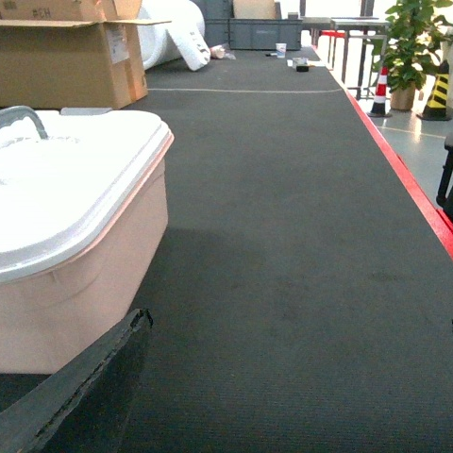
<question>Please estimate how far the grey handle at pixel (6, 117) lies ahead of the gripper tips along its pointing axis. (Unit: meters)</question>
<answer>0.277m.</answer>
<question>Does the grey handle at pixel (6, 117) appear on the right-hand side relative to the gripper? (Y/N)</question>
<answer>N.</answer>
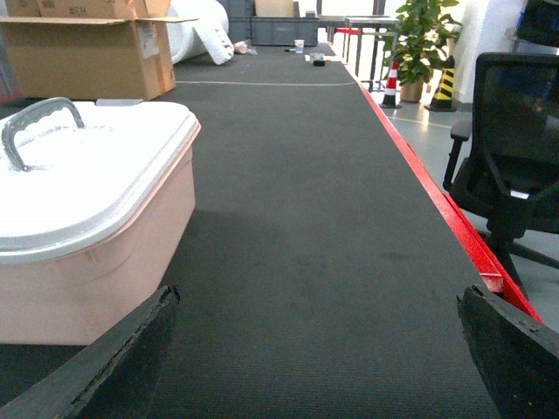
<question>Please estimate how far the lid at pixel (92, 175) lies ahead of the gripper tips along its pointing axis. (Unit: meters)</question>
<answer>0.203m.</answer>
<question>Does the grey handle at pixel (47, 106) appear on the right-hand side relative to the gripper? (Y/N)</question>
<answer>N.</answer>
